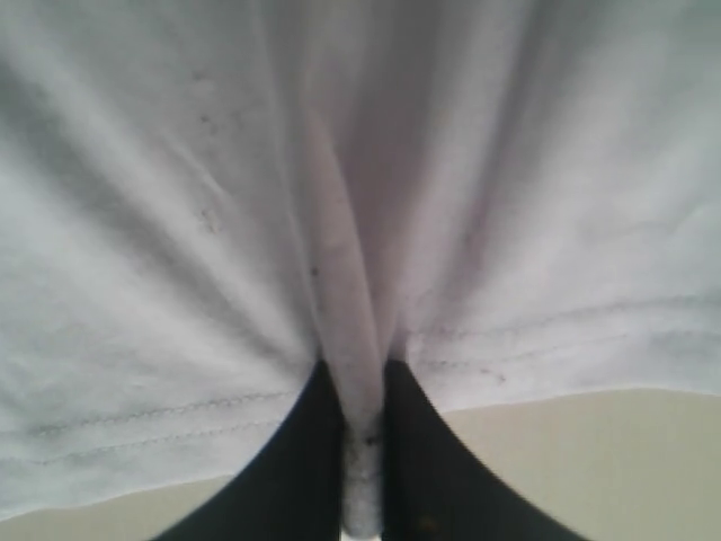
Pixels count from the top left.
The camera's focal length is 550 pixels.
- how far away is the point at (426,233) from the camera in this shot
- 11.6 centimetres.
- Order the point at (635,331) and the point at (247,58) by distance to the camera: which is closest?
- The point at (247,58).
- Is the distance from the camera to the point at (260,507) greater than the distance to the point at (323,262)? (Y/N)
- N.
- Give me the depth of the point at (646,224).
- 12.3 centimetres.
